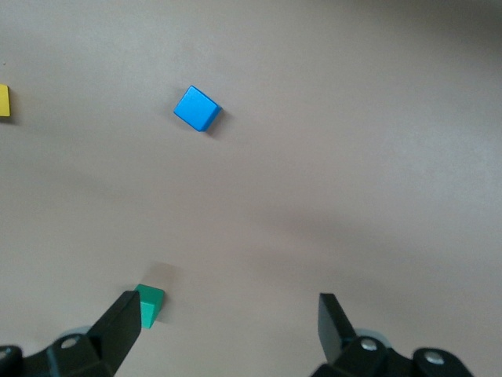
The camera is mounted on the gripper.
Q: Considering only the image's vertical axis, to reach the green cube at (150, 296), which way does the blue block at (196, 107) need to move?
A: down
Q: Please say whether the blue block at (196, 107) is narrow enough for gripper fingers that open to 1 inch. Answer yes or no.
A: no
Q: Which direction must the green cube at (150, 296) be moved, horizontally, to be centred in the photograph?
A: right
